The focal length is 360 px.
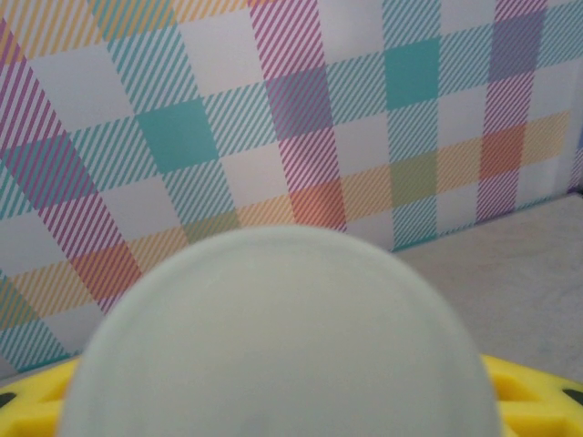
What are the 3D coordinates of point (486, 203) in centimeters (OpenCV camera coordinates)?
(38.7, -3.1, 68.5)

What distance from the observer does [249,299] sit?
0.222 ft

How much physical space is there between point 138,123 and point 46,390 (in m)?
0.457

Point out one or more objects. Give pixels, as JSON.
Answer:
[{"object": "clear bottle", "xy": [281, 346]}]

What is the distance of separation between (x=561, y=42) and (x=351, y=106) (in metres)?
0.362

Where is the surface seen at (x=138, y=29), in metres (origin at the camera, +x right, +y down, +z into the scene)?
(-0.173, -0.224, 0.417)

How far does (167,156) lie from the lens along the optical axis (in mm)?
496

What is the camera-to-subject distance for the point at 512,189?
2.249 feet

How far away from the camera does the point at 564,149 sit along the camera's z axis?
0.671 metres

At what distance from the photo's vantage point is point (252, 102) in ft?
1.609

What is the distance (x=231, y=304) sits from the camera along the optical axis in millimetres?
67

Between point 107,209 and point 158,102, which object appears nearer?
point 158,102

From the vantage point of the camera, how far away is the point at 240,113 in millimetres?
493

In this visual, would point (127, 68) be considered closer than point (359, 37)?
Yes

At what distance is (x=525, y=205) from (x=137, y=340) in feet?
2.711

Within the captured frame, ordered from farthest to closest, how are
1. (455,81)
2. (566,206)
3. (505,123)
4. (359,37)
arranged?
1. (566,206)
2. (505,123)
3. (455,81)
4. (359,37)

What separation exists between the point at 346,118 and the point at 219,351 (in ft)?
1.690

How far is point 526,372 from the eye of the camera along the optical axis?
0.216ft
